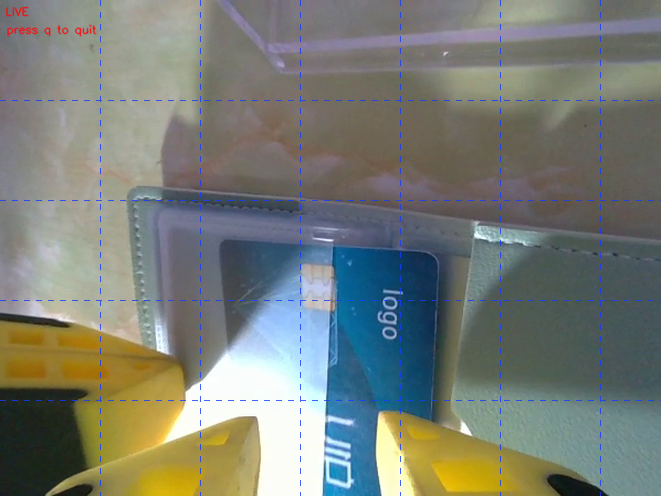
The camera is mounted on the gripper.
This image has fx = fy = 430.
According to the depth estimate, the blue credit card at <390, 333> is 9.6 cm from the camera.
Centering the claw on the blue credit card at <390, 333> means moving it 1.6 cm right and 1.8 cm up.
